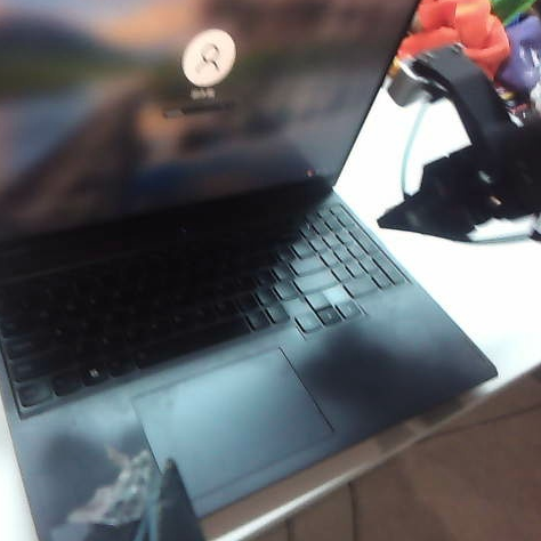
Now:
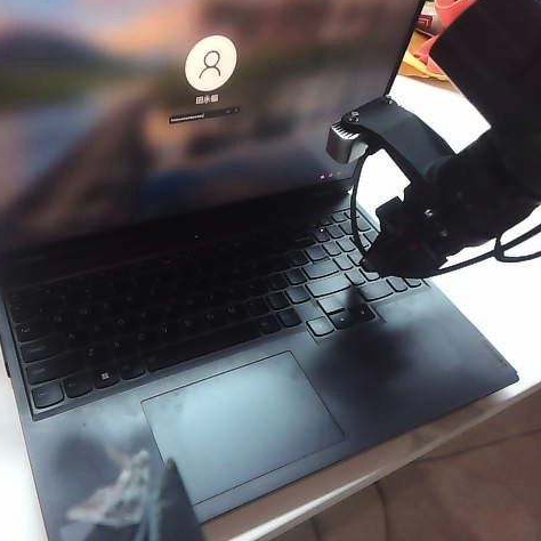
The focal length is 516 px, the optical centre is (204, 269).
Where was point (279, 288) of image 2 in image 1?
[267, 284]
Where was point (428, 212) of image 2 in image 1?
moved
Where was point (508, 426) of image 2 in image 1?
[468, 414]
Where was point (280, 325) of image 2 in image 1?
[268, 322]
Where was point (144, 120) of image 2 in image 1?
[138, 113]
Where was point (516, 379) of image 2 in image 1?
[495, 374]
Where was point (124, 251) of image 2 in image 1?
[112, 245]
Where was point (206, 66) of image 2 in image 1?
[203, 61]
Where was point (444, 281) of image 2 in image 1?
[424, 279]
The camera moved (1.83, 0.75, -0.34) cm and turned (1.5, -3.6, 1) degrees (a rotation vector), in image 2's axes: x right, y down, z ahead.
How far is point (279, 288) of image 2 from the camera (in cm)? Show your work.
Same point in image 1: (267, 284)
Lens distortion: small
Corrected for the turn = (267, 284) rotated by (-1.5, 3.6, -1) degrees = (301, 296)
Disparity in x = 301 − 279 = 22 px
Pixels from centre = 301 − 204 = 97 px
Depth = (focal length × move right − pixels from centre × move ahead) / disparity = (516 × 1.83 − 97 × (-0.34)) / 22 = (944.28 − (-32.98)) / 22 = 977.26 / 22 = 44.4 cm
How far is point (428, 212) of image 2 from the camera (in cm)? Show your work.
Same point in image 1: it moved, so can't triangulate
Depth by eye ≈ 34.9 cm
